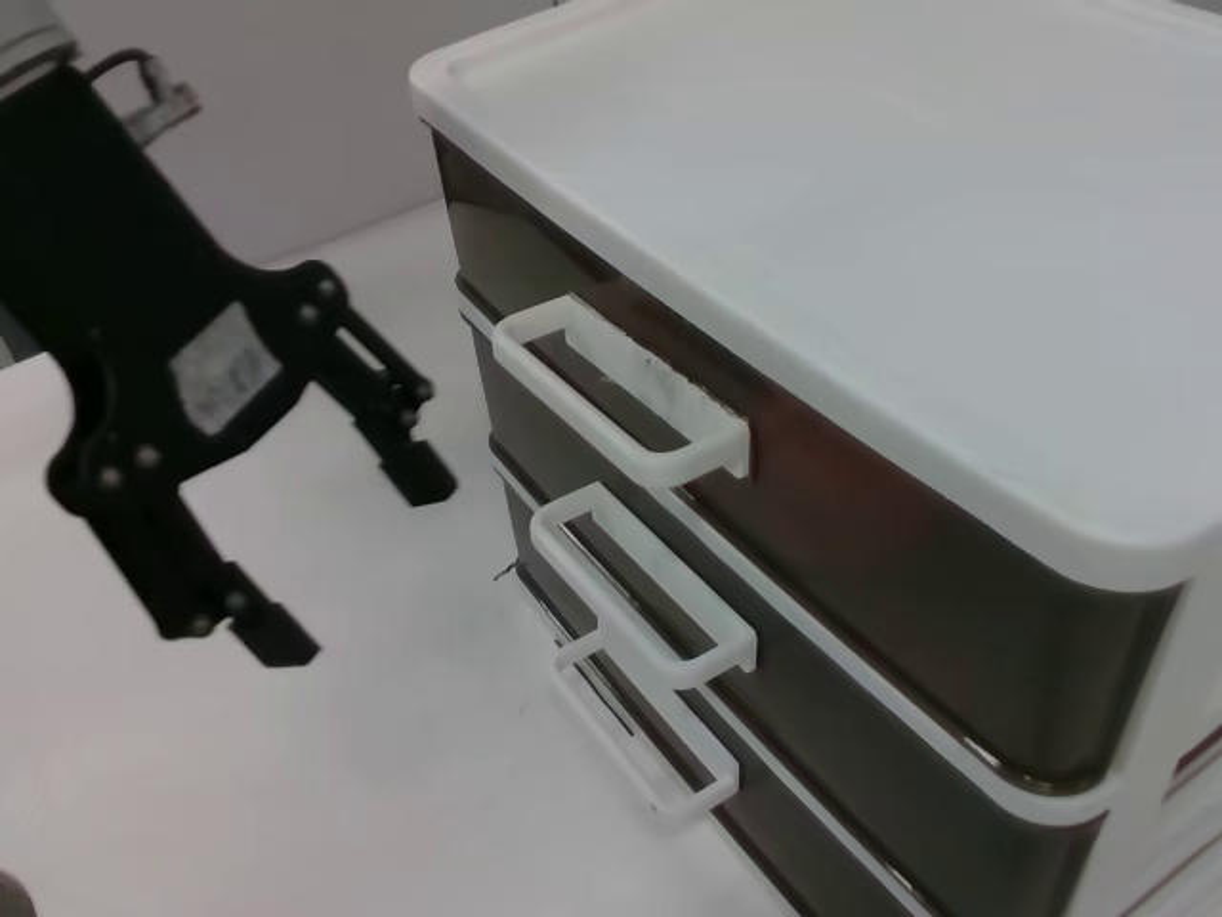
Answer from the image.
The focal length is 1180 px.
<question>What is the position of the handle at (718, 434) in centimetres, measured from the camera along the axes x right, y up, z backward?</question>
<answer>(4.1, 0.4, -35.3)</answer>
